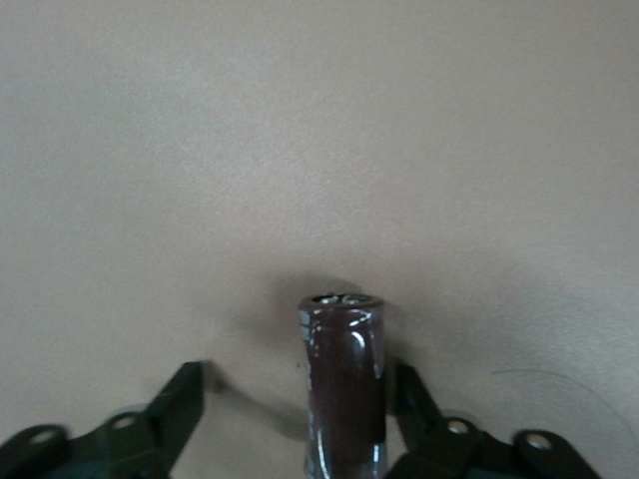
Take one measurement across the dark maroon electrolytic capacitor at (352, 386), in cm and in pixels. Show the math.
Real span ≈ 2.6 cm
Endpoints: (307, 388), (385, 385)
Apparent span = sqrt((385 - 307)^2 + (388 - 385)^2) = 78 px
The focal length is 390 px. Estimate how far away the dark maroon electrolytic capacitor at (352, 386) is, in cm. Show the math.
Depth = focal length * real span / apparent span = 390 * 2.6 / 78 = 13.0 cm
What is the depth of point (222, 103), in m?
0.153
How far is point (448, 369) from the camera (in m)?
0.146
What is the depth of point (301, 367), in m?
0.151
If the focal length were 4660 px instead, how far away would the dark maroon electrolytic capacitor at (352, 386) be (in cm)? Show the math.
Depth = focal length * real span / apparent span = 4660 * 2.6 / 78 = 155.3 cm
